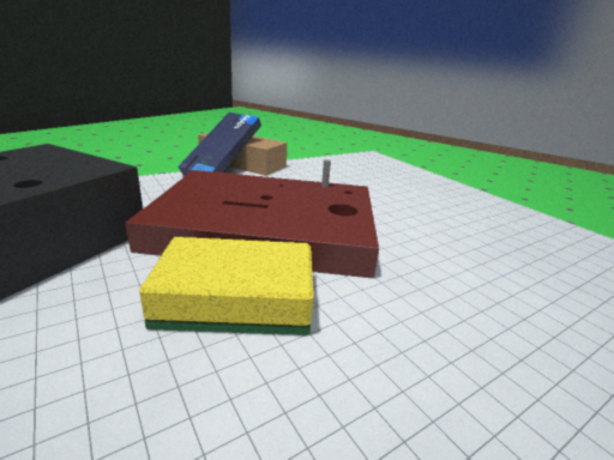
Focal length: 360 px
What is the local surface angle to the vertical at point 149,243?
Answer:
0 deg
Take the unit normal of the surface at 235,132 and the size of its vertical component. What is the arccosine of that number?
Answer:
29 deg
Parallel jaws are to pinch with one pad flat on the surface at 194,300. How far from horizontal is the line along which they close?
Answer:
2 deg
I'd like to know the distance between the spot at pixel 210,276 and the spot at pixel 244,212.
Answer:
89 millimeters
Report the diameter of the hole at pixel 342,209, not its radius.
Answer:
24 millimeters
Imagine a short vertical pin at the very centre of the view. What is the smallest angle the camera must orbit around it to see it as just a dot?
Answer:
63 deg
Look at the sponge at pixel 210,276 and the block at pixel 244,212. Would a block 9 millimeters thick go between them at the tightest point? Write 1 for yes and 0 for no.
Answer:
0
